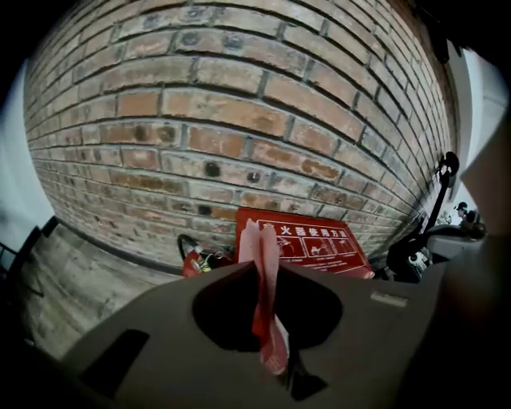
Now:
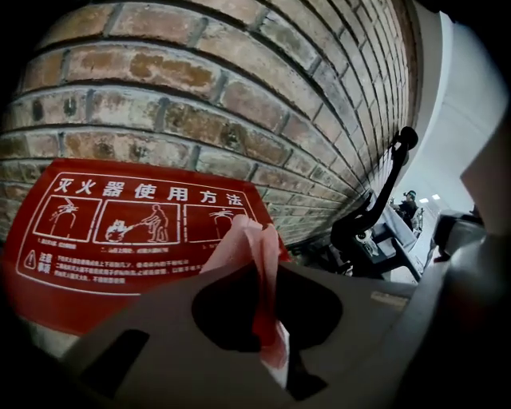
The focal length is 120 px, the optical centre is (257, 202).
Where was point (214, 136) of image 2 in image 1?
[332, 199]
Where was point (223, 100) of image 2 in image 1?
[341, 183]
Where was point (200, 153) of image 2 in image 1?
[323, 208]
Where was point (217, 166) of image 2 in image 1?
[328, 213]
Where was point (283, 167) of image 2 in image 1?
[360, 210]
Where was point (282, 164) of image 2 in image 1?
[359, 209]
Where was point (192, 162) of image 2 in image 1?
[317, 212]
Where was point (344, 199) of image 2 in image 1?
[399, 224]
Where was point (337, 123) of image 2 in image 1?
[393, 177]
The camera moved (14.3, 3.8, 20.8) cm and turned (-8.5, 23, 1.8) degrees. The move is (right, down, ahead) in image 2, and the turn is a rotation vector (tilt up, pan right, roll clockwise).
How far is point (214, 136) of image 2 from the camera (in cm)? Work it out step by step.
In image 1: (332, 199)
Lens distortion: too large to triangulate
Depth by eye: about 16.8 cm
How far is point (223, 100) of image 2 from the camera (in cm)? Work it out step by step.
In image 1: (341, 183)
Lens distortion: too large to triangulate
Depth by eye: about 13.5 cm
